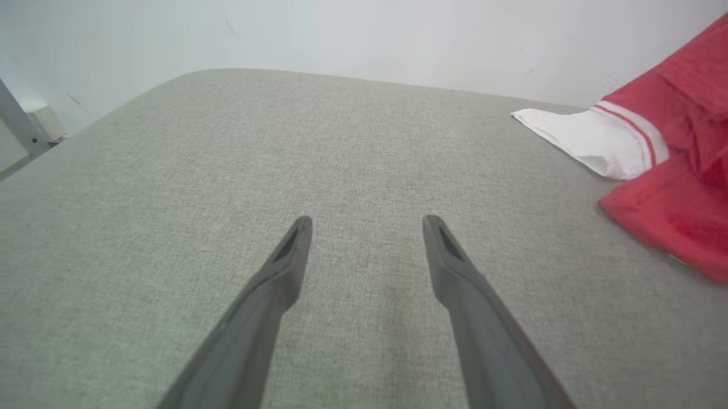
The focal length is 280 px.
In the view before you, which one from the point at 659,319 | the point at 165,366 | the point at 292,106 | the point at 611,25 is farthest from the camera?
the point at 611,25

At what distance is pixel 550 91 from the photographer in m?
0.539

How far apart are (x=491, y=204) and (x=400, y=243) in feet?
0.259

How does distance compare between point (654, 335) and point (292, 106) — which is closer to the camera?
point (654, 335)

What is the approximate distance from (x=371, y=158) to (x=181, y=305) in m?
0.165

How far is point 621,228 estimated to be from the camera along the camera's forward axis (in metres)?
0.191

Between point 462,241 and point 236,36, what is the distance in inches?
23.31

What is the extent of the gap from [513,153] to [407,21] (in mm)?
386

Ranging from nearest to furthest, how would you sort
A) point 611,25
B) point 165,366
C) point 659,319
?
point 165,366
point 659,319
point 611,25

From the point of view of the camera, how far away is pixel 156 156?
220 mm

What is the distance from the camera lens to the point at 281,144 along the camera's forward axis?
236 millimetres

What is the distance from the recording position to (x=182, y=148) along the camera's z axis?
22.8 centimetres

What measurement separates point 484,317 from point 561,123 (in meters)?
0.306

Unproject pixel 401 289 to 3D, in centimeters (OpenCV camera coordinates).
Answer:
(2.2, 4.1, 15.3)

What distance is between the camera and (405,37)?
0.502 m

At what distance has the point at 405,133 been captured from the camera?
25.9cm

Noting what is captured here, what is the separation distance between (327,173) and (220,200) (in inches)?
3.09

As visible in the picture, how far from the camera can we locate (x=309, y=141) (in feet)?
0.790

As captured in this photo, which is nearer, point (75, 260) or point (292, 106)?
point (75, 260)

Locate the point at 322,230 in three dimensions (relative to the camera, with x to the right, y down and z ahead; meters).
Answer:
(-0.026, 0.009, 0.176)

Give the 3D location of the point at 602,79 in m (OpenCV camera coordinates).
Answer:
(0.470, -0.271, 0.512)

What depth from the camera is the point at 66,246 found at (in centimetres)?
16.0

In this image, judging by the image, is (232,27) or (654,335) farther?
(232,27)
